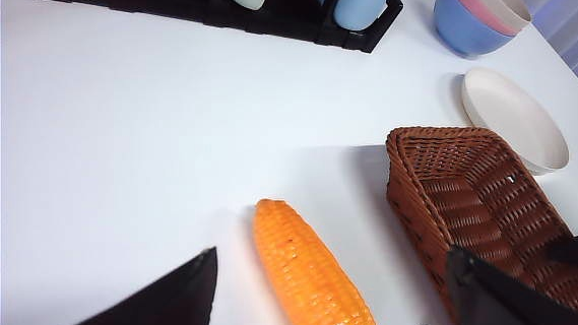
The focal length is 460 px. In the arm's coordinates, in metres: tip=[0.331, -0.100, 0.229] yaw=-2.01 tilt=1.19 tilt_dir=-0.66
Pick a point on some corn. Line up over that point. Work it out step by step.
Corn: at (332, 321)
Going straight down, the gripper lands: below the picture
Offset right in the picture ≈ 0.077 m
Offset up in the picture ≈ 0.073 m
Picture right, in the arm's axes = (cos(yaw), sin(yaw)) = (cos(-2.01), sin(-2.01)) = (-0.425, -0.905)
Picture up, in the arm's axes = (-sin(yaw), cos(yaw)) = (0.905, -0.425)
Move = offset right · picture right + offset up · picture up = 0.077 · (-0.425, -0.905) + 0.073 · (0.905, -0.425) = (0.033, -0.101) m
Target = tip + move = (0.331, -0.100) + (0.033, -0.101) = (0.364, -0.201) m
Length of the move = √(0.033² + (-0.101)²) = 0.106 m
Lined up before moving (within 0.02 m)? 0.106 ≥ 0.02, so no
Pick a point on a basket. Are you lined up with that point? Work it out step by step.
Basket: at (461, 189)
Going straight down, the gripper lands: below the picture
Offset right in the picture ≈ 0.262 m
Offset up in the picture ≈ 0.288 m
Picture right, in the arm's axes = (cos(yaw), sin(yaw)) = (cos(-2.01), sin(-2.01)) = (-0.425, -0.905)
Picture up, in the arm's axes = (-sin(yaw), cos(yaw)) = (0.905, -0.425)
Move = offset right · picture right + offset up · picture up = 0.262 · (-0.425, -0.905) + 0.288 · (0.905, -0.425) = (0.149, -0.360) m
Target = tip + move = (0.331, -0.100) + (0.149, -0.360) = (0.480, -0.460) m
Length of the move = √(0.149² + (-0.360)²) = 0.390 m
Lined up (within 0.02 m)? 0.390 ≥ 0.02, so no
